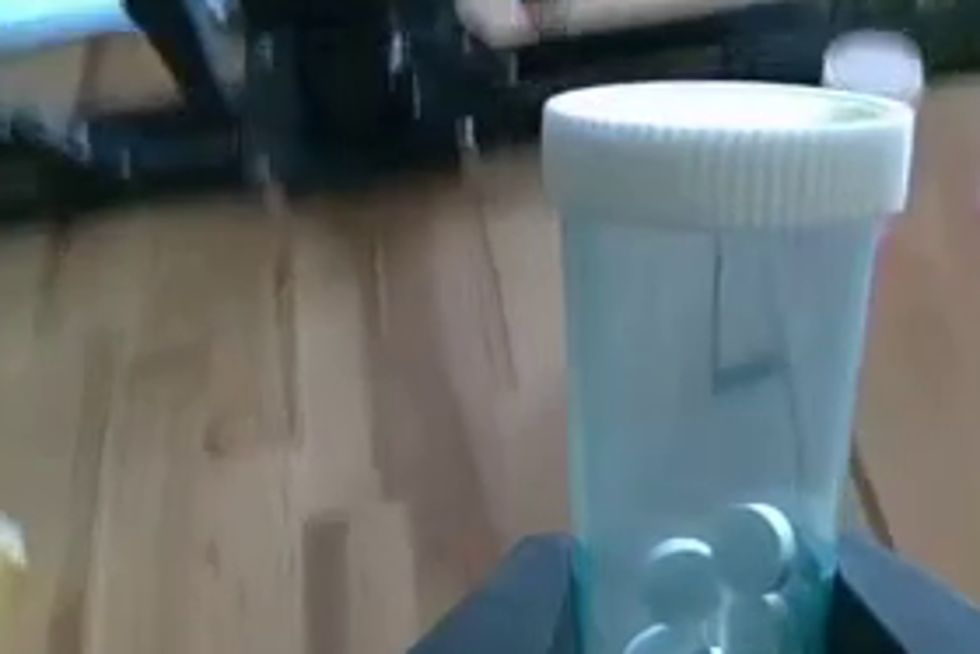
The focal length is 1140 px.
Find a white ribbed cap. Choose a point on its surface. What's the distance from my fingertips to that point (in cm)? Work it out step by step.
Where the fingertips would meet: pixel (699, 577), depth ~ 10.9 cm
White ribbed cap: pixel (680, 155), depth ~ 8.1 cm
Ahead = object depth - fingertip depth = 8.1 - 10.9 = -2.8 cm
Right of the fingertips ~ -0.4 cm
Down from the fingertips ~ -3.5 cm
Total distance = sqrt(ahead**2 + right**2 + down**2) = sqrt((-2.8)**2 + (-0.4)**2 + (-3.5)**2) = 4.5 cm
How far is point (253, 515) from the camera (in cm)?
47.9
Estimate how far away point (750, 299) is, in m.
0.085
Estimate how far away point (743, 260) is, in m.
0.084
